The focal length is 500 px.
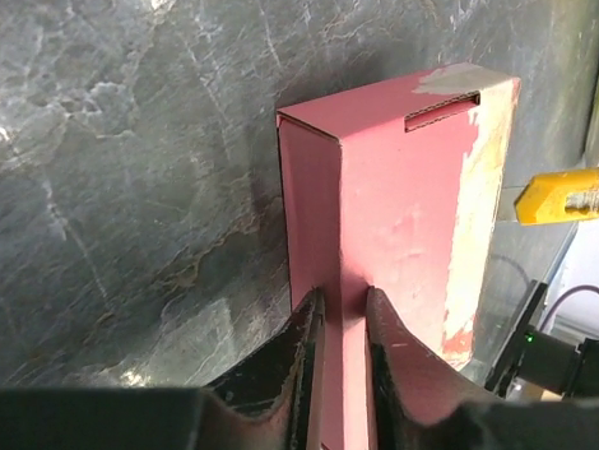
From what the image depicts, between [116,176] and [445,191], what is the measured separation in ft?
0.310

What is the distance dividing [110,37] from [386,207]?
0.250 feet

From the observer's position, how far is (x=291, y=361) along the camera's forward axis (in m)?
0.090

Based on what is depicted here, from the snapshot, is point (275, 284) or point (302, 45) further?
point (275, 284)

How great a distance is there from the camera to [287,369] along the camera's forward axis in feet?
0.282

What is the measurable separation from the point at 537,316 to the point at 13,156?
2.174 feet

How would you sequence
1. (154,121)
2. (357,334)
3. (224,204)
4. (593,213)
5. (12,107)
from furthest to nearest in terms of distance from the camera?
(593,213), (357,334), (224,204), (154,121), (12,107)

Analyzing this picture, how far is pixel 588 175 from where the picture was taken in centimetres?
17.2

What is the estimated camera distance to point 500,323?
482 mm

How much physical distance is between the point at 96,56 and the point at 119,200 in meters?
0.027

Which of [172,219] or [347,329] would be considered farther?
[347,329]

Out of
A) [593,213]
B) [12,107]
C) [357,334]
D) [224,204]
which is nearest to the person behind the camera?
[12,107]

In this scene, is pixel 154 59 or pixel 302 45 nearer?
pixel 154 59

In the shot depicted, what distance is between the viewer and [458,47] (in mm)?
207

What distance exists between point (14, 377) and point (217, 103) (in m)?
0.068

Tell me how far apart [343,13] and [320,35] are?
0.039 ft

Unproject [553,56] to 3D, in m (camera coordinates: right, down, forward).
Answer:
(0.181, -0.120, 0.340)

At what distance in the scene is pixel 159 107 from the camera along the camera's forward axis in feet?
0.341

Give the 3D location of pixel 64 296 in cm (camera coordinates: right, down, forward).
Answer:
(-4.5, 1.4, 10.0)

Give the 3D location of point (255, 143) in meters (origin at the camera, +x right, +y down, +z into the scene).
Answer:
(-0.011, -0.021, 0.129)

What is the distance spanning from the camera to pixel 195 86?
4.30 inches

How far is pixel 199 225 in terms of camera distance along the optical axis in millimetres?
122

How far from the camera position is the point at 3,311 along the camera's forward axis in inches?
3.61
